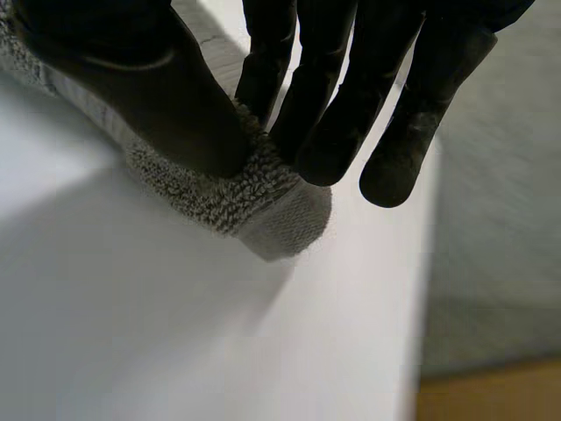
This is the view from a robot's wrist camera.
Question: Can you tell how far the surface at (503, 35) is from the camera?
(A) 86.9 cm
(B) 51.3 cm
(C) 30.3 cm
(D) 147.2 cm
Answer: (B) 51.3 cm

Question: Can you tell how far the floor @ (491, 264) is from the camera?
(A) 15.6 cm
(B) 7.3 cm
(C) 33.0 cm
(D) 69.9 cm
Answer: (D) 69.9 cm

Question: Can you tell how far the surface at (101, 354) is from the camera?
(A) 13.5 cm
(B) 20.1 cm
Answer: (A) 13.5 cm

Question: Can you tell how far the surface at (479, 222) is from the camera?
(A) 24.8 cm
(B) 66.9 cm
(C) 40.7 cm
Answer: (B) 66.9 cm

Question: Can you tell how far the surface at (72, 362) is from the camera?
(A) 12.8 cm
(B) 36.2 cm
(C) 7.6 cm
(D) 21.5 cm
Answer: (A) 12.8 cm

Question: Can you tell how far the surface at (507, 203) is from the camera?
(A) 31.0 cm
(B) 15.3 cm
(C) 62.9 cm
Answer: (C) 62.9 cm

